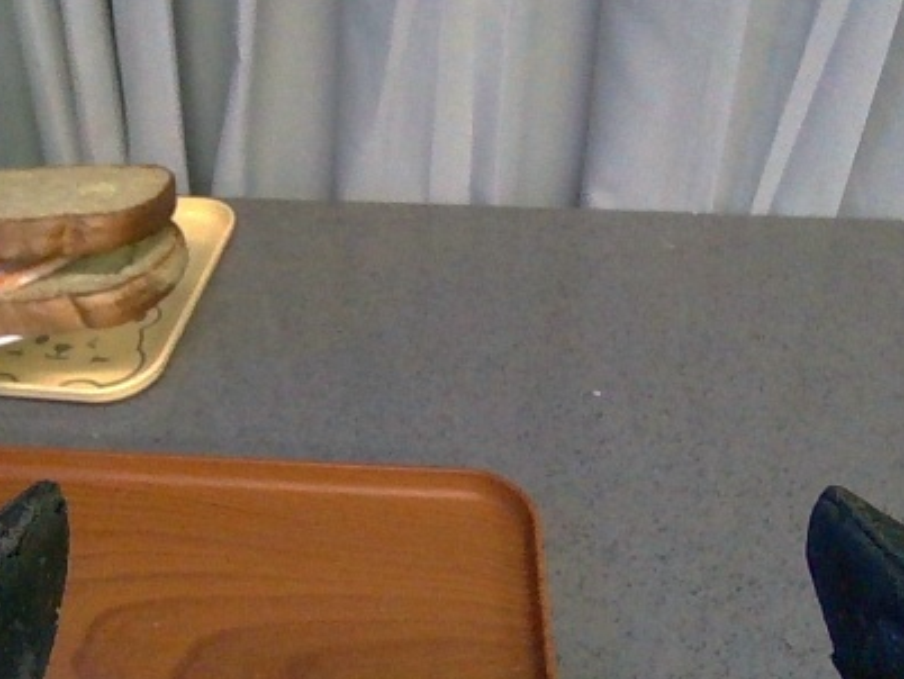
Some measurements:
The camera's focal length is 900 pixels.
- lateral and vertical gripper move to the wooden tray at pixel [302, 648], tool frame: left by 3.4 cm, down by 22.7 cm
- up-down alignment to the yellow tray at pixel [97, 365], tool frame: down by 21.6 cm
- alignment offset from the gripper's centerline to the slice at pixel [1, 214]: left by 19.3 cm, down by 11.5 cm
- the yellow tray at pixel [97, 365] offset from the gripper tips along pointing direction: 35.3 cm
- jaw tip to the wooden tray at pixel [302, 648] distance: 28.3 cm
